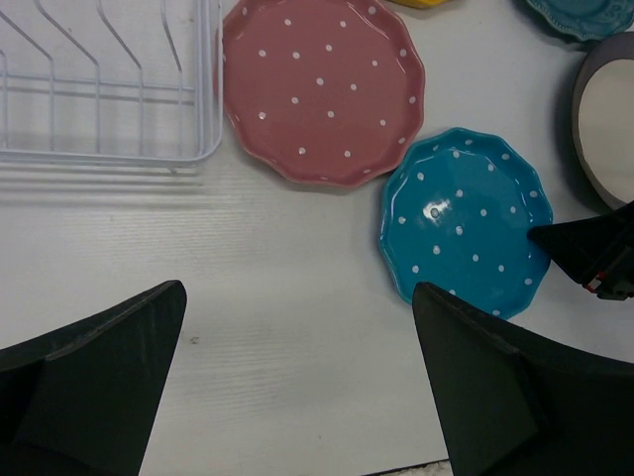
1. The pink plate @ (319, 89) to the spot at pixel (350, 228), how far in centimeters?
~12.9 centimetres.
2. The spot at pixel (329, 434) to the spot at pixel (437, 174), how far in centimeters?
~26.8 centimetres.
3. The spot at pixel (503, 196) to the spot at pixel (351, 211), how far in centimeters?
~17.0 centimetres.
